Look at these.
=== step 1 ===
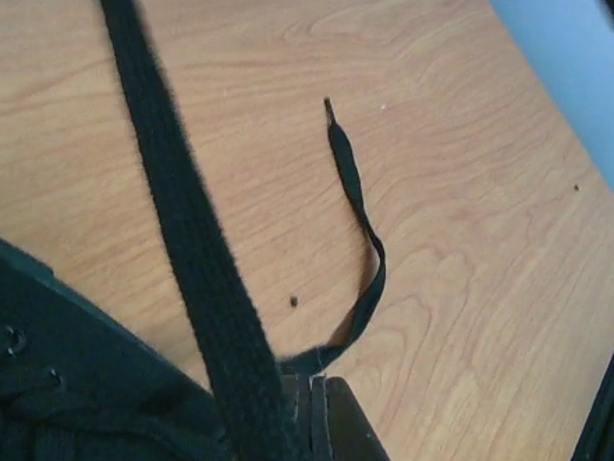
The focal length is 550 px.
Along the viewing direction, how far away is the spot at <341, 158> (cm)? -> 31.8
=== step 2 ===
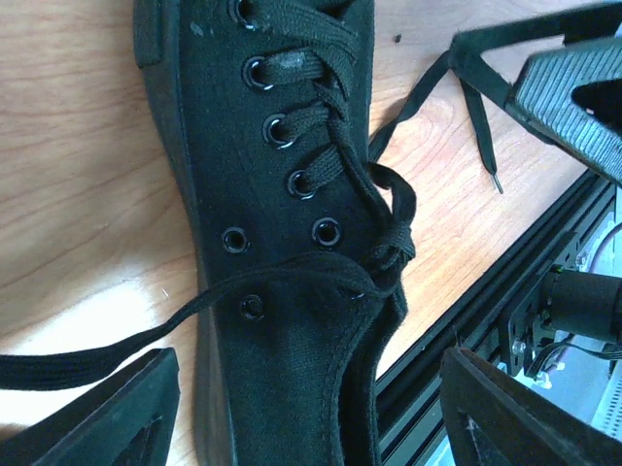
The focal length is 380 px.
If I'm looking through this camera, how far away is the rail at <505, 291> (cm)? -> 34.2
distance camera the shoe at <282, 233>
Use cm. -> 11.2
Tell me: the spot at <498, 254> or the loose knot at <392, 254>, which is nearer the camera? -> loose knot at <392, 254>
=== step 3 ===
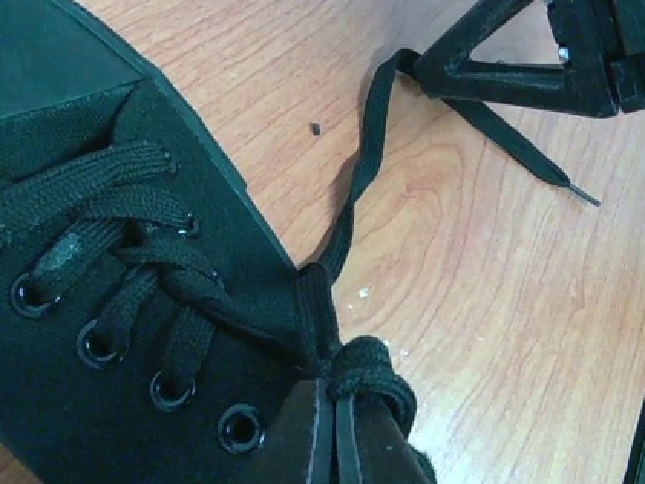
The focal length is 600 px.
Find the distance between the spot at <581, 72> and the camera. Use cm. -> 20.5
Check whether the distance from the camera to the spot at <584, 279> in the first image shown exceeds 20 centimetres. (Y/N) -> Y
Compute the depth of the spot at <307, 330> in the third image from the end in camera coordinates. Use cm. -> 25.9
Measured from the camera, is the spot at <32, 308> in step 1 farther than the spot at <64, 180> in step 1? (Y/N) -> N
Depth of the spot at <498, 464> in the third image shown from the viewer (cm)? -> 21.4
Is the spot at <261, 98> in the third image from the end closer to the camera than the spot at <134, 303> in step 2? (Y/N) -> N
